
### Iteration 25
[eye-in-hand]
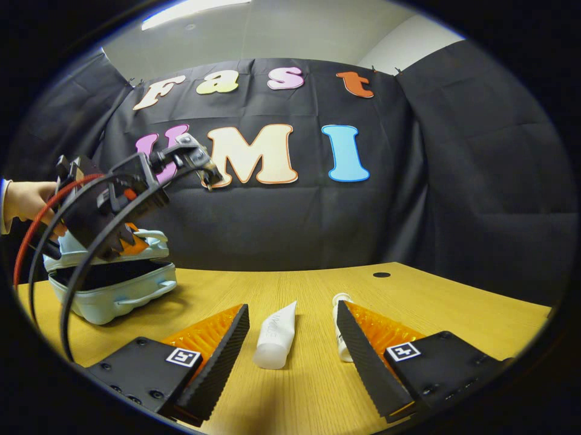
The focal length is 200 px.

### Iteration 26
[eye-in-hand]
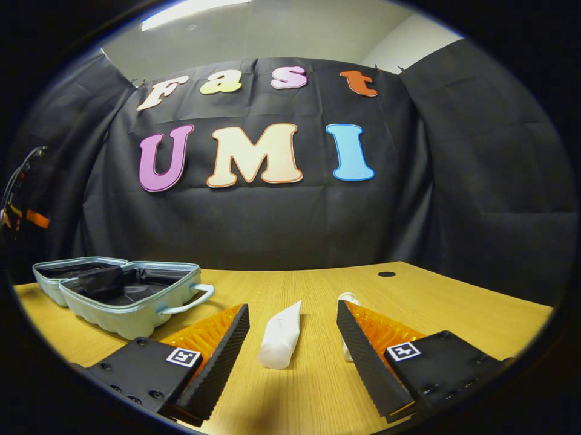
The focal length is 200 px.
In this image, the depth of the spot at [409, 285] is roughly 427 millimetres.
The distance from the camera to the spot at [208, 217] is 715 millimetres.
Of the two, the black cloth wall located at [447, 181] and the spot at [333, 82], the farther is the spot at [333, 82].
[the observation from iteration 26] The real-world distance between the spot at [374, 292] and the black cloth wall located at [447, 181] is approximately 801 millimetres.
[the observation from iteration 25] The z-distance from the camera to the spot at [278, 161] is 780 millimetres.
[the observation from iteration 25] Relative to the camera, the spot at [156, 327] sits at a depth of 224 millimetres.
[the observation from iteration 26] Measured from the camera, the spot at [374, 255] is 775 millimetres away.
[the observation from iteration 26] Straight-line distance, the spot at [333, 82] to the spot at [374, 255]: 1135 millimetres.
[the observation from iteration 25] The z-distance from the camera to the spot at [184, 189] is 696 millimetres.
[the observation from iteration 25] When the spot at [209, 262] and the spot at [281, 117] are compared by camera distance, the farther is the spot at [281, 117].
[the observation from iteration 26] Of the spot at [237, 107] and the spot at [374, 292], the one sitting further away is the spot at [237, 107].
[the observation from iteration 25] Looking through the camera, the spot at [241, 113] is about 805 millimetres away.
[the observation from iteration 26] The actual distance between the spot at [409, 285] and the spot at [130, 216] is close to 1131 millimetres.
